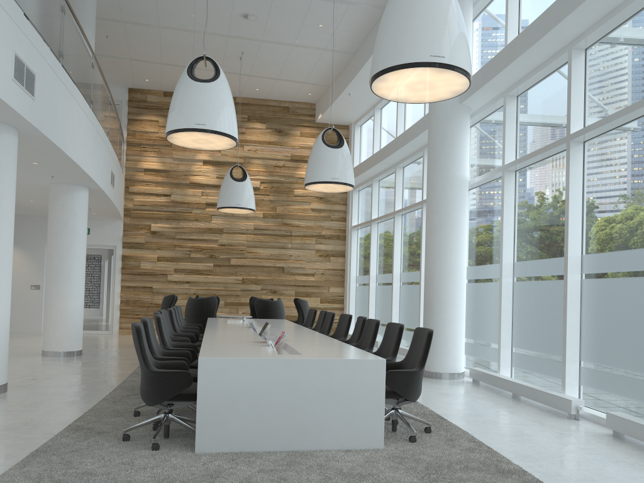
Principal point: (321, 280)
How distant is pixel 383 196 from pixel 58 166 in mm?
7723

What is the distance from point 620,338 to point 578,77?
10.0 ft

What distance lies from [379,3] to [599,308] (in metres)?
7.21

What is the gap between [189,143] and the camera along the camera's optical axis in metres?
6.98

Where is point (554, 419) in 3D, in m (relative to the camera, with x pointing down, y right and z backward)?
(1.48, 2.46, -5.91)

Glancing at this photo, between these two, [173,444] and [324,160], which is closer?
[173,444]

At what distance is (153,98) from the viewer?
15.3 metres

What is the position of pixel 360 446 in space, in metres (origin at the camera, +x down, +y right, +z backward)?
(1.35, 0.31, -4.50)

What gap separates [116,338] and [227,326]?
686 cm

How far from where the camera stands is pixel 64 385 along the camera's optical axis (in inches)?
279

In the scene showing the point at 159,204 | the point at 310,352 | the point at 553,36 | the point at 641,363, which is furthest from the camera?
the point at 159,204

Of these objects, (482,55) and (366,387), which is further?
(482,55)

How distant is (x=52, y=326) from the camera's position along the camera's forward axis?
9870 mm

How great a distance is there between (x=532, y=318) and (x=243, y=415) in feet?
15.4

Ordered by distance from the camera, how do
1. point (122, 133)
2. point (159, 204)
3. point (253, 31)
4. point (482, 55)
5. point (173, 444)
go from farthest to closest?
1. point (159, 204)
2. point (122, 133)
3. point (253, 31)
4. point (482, 55)
5. point (173, 444)

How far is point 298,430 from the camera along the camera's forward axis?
4409 mm

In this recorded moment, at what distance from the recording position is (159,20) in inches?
445

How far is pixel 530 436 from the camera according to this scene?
514 cm

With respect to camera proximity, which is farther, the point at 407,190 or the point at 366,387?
the point at 407,190

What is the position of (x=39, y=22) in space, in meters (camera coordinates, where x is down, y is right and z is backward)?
(-3.07, -3.36, -6.64)

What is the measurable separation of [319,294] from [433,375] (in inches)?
295

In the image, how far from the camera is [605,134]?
6.11 m

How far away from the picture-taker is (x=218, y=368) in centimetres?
430
